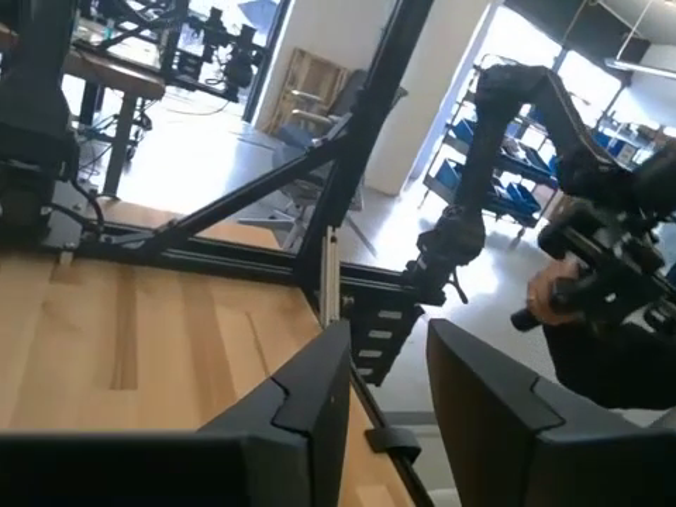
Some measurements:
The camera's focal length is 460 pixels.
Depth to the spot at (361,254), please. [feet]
9.8 feet
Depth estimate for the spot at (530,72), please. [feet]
1.9 feet
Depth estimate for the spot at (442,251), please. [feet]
2.5 feet
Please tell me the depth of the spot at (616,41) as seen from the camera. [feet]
15.8 feet
